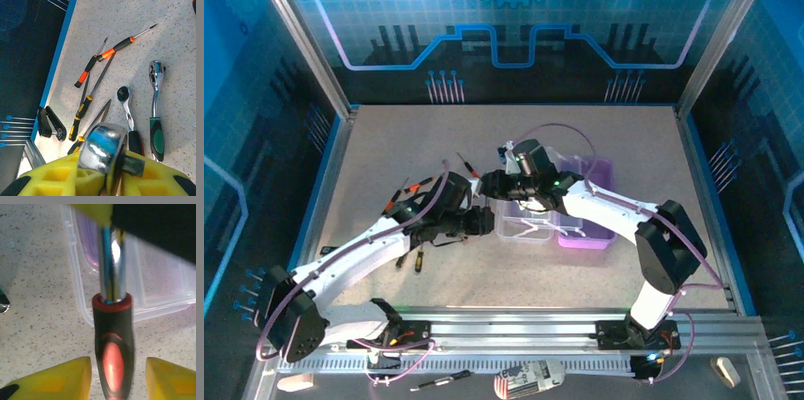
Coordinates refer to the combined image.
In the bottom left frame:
Q1. How far is the ratchet at (115, 343) from the tool's pointing line, up or down, in the wrist camera image, in millimeters? A rough figure will do.
A1. 25 mm up

Q2. The ratchet at (115, 343) — depth, in millimeters? A rough figure will do.
A2. 72 mm

